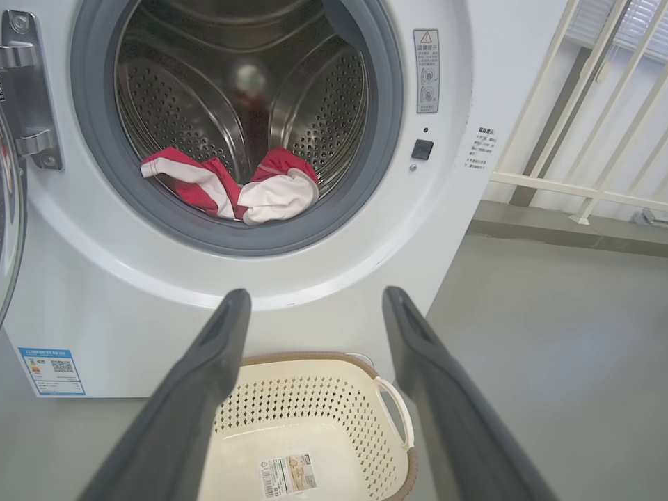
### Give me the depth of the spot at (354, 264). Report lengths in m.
0.469

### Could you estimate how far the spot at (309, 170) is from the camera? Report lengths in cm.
49.0

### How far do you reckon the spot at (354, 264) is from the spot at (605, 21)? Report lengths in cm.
125.9

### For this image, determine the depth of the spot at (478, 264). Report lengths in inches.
44.3

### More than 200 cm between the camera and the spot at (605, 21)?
no

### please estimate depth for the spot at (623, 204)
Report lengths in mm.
1463

